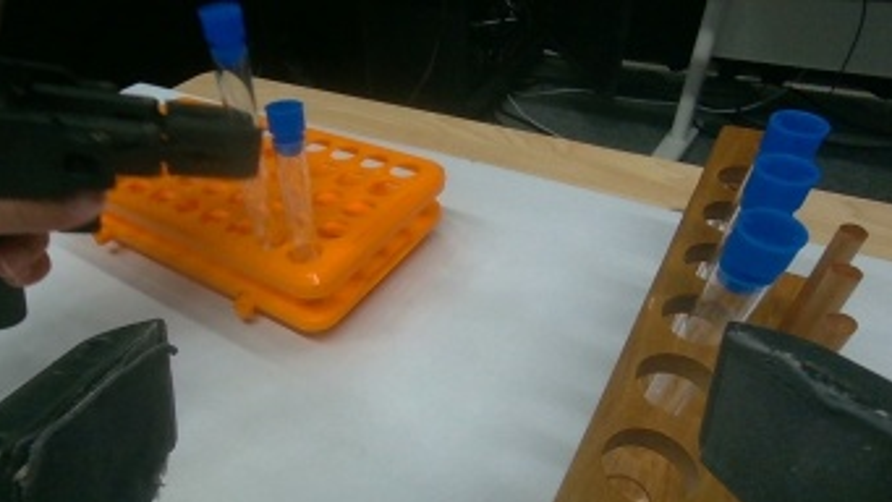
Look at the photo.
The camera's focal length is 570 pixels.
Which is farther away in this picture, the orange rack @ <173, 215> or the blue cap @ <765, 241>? orange rack
